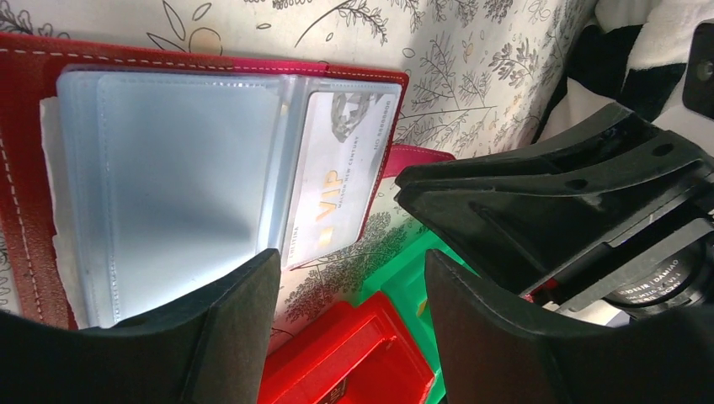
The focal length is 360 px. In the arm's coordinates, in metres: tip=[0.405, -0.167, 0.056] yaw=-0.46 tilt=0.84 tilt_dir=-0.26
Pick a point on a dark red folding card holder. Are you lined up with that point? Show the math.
Dark red folding card holder: pixel (35, 56)
Going straight down, the gripper lands at: (301, 214)
Offset right in the image ≈ -0.061 m
Offset up in the image ≈ 0.086 m
Image right, in the arm's axes = (cos(yaw), sin(yaw)) = (cos(-0.46), sin(-0.46)) = (0.896, -0.444)
Image up, in the arm's axes = (-sin(yaw), cos(yaw)) = (0.444, 0.896)
Move = offset right × image right + offset up × image up = -0.061 × (0.896, -0.444) + 0.086 × (0.444, 0.896) = (-0.016, 0.104) m
Target = tip + move = (0.405, -0.167) + (-0.016, 0.104) = (0.389, -0.063) m
Length of the move = √((-0.016)² + 0.104²) = 0.105 m
Lined up (within 0.02 m)? 0.105 ≥ 0.02, so no
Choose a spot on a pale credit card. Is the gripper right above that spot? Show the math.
Pale credit card: pixel (350, 117)
Going straight down, the gripper lands at: (301, 214)
Offset right in the image ≈ 0.031 m
Offset up in the image ≈ 0.038 m
Image right, in the arm's axes = (cos(yaw), sin(yaw)) = (cos(-0.46), sin(-0.46)) = (0.896, -0.444)
Image up, in the arm's axes = (-sin(yaw), cos(yaw)) = (0.444, 0.896)
Move = offset right × image right + offset up × image up = 0.031 × (0.896, -0.444) + 0.038 × (0.444, 0.896) = (0.045, 0.020) m
Target = tip + move = (0.405, -0.167) + (0.045, 0.020) = (0.450, -0.147) m
Length of the move = √(0.045² + 0.020²) = 0.049 m
Lined up (within 0.02 m)? 0.049 ≥ 0.02, so no
